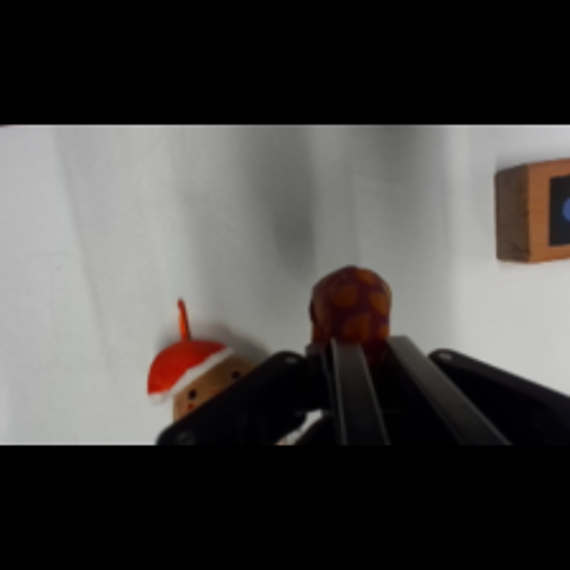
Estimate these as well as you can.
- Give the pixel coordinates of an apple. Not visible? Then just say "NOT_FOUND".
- NOT_FOUND
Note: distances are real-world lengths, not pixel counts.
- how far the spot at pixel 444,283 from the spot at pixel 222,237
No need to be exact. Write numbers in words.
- Twenty-three centimetres.
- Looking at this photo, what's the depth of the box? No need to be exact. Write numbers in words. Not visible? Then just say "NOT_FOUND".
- Twenty-seven centimetres.
